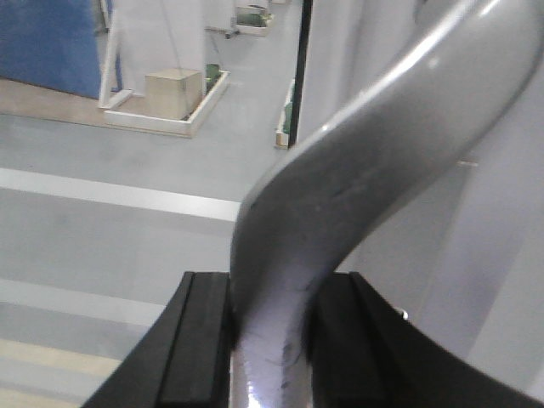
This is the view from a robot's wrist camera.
The camera sees point (292, 234) at a depth of 76 mm.
The z-distance from the camera to point (335, 290) is 93 mm.
When point (237, 396) and point (447, 145) are compared by camera distance, the farther is point (237, 396).
In terms of distance to the camera, between point (376, 195) and point (296, 388) the larger belongs to point (296, 388).
The camera is separated from point (253, 228) by 78 mm.
